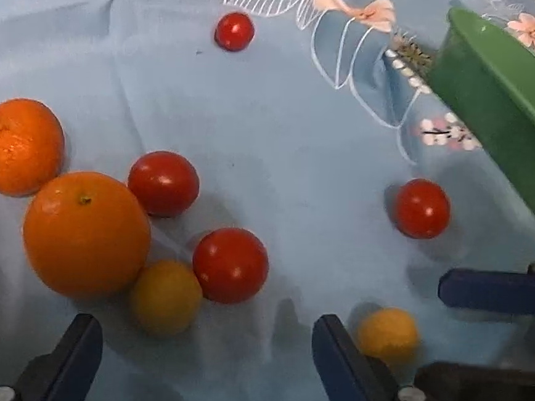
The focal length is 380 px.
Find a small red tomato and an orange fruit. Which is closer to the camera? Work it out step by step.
Small red tomato: at (162, 181), depth: about 12.1 cm
Orange fruit: at (87, 231), depth: about 9.6 cm
Comparison: 9.6 < 12.1
Answer: orange fruit
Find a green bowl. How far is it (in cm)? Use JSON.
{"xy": [528, 120], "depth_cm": 14.4}
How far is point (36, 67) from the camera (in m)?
0.159
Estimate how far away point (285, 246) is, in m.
0.131
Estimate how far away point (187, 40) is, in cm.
18.3
